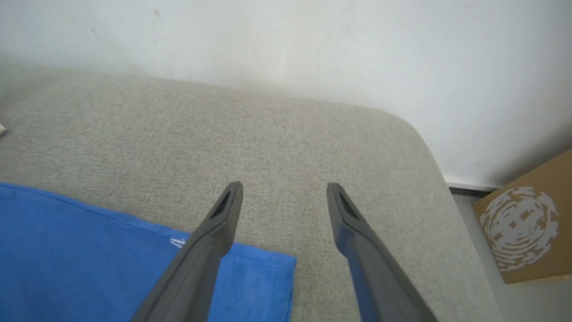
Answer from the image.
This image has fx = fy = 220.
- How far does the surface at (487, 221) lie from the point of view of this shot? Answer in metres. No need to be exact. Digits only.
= 0.61
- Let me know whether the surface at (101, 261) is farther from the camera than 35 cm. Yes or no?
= no
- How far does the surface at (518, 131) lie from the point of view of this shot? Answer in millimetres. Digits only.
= 498
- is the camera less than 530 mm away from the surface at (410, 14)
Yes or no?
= yes
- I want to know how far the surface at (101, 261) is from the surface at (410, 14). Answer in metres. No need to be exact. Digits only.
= 0.47
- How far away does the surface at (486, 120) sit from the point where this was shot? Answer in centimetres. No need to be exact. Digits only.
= 48
